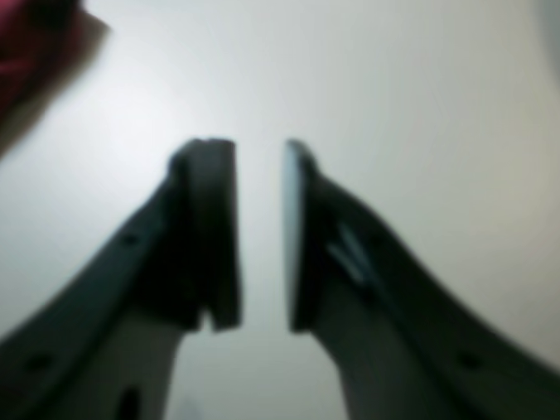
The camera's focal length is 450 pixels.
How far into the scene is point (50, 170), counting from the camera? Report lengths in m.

0.237 m

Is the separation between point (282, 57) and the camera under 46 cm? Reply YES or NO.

YES

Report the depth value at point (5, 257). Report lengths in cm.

21.7 cm

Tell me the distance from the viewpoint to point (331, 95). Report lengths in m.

0.235 m

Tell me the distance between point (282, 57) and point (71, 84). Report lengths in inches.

5.0 in

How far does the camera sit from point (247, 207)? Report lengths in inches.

8.4 in

